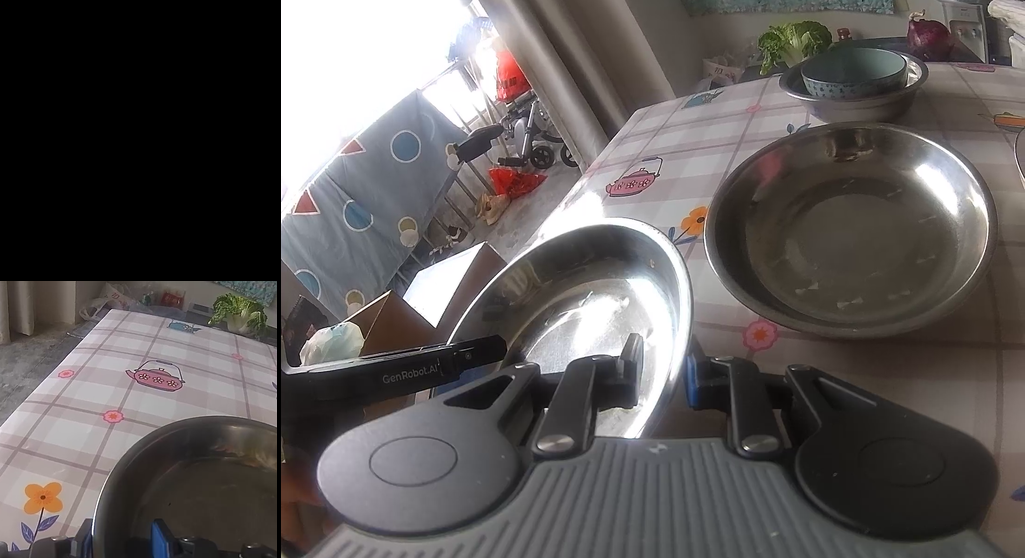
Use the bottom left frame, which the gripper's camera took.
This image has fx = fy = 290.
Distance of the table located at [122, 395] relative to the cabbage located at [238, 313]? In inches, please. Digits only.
19.5

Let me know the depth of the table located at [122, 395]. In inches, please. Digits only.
13.3

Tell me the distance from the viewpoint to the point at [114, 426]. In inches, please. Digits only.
11.5

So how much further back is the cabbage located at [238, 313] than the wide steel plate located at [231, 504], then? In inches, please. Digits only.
19.3

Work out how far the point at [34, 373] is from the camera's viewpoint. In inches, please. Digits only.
49.1

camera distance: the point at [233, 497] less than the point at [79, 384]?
yes

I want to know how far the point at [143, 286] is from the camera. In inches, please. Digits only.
79.7

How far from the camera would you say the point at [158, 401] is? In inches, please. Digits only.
13.3

